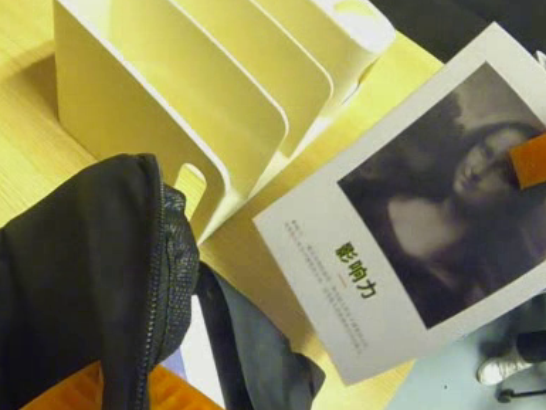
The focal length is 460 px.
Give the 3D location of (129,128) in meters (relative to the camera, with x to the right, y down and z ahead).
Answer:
(-0.111, -0.070, 0.341)

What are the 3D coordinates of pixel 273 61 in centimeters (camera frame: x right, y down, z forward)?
(0.7, -15.5, 42.2)

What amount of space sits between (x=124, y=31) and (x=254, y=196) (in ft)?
0.760

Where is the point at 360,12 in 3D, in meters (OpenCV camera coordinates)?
(0.120, -0.250, 0.490)

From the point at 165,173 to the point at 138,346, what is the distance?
0.247 m

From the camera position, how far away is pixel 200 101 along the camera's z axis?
40.2cm

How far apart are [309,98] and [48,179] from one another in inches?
10.63

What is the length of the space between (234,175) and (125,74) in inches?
6.95

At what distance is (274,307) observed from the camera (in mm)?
423

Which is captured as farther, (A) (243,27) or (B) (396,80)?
(B) (396,80)

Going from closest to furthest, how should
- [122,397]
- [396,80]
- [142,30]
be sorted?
[122,397]
[142,30]
[396,80]

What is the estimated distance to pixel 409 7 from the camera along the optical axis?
1.026 metres

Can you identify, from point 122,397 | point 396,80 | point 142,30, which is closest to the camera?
point 122,397

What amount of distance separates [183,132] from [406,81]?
1.776ft

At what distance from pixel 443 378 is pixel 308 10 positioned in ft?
4.545

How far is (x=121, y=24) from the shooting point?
0.382 metres

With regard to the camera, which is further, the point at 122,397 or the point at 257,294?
the point at 257,294

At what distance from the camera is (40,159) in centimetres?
39.5

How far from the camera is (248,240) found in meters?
0.448

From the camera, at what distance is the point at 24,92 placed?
1.402 feet

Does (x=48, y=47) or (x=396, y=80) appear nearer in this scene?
(x=48, y=47)

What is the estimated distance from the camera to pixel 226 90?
374 millimetres

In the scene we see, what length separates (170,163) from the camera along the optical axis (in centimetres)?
33.9
